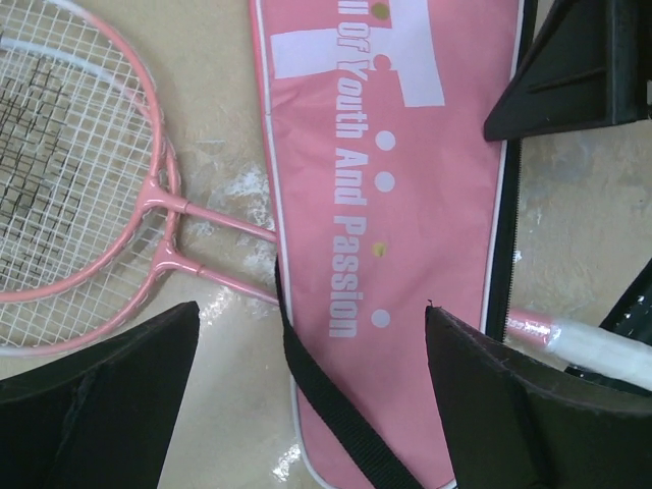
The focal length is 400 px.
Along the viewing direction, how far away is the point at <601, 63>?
~172 mm.
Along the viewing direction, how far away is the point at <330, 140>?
~226 mm.
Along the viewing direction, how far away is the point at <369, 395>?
~212 mm.
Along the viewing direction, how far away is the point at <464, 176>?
~230 mm.
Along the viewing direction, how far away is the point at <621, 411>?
~53 mm.
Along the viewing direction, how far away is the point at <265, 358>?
~259 mm.
